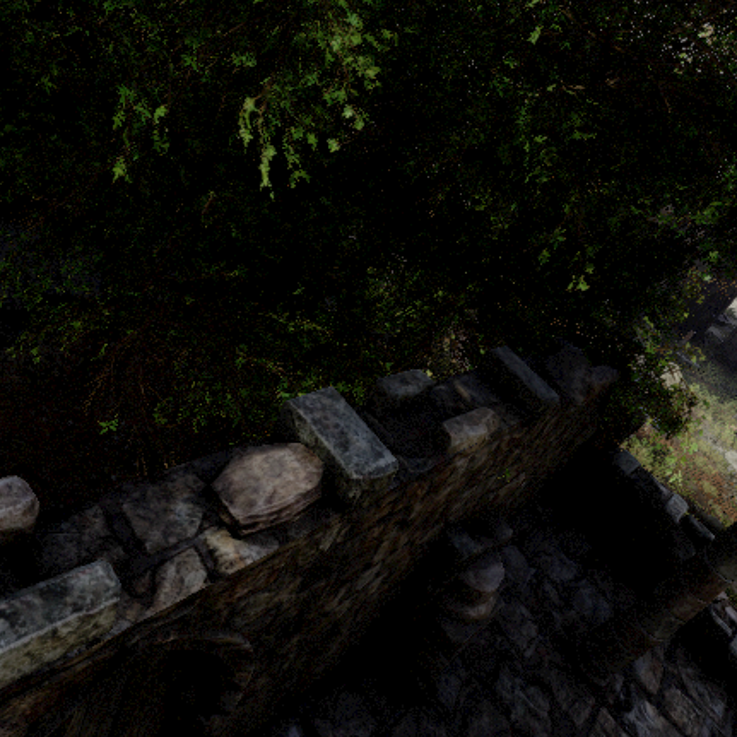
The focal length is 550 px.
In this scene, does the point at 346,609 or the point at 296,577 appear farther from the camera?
the point at 346,609

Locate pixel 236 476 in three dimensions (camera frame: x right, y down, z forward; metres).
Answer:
(-0.73, 0.59, 3.32)

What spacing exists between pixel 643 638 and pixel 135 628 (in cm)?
797

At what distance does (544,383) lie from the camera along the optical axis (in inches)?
217

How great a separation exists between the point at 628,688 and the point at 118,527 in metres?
9.42

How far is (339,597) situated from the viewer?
4.99 metres

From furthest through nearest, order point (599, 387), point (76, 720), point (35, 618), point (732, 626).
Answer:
point (732, 626) > point (599, 387) > point (76, 720) > point (35, 618)

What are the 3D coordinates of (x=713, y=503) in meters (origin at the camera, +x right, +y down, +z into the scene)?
(11.86, 4.56, 18.43)

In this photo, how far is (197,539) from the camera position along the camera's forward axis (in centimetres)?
310

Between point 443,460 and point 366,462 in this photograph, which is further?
point 443,460

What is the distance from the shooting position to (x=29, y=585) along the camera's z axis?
8.67 feet

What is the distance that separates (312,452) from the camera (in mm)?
3633

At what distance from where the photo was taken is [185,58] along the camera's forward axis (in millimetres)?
3238

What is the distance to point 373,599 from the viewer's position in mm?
6100

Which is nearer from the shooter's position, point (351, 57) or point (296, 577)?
point (351, 57)

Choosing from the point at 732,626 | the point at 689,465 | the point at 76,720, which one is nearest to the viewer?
the point at 76,720

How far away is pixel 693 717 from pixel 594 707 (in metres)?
2.05

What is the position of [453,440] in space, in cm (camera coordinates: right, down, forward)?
(69, 54, 432)

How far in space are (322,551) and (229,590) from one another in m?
0.76

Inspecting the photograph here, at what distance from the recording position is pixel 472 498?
616 cm

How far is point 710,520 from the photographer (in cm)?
1710

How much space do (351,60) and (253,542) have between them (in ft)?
9.17

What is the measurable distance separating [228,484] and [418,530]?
2582mm
